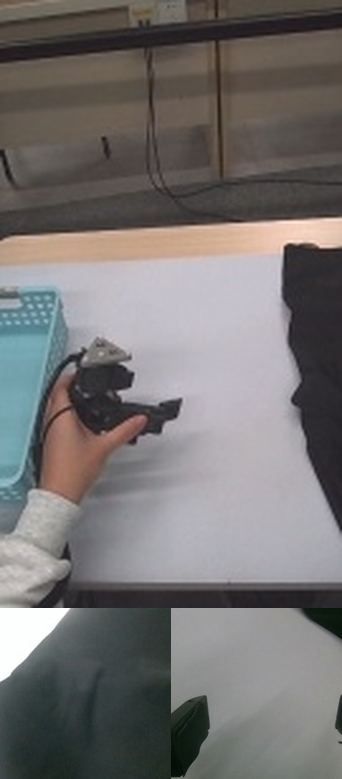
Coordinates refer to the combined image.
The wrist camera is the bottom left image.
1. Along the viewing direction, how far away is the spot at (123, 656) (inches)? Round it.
About 8 in.
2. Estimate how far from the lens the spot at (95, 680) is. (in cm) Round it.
About 19 cm from the camera.
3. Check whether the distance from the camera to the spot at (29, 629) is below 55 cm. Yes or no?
Yes.
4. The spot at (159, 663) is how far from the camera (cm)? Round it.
Depth: 20 cm.
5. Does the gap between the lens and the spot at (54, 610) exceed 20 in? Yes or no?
No.
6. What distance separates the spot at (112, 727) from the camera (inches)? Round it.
Roughly 7 in from the viewpoint.
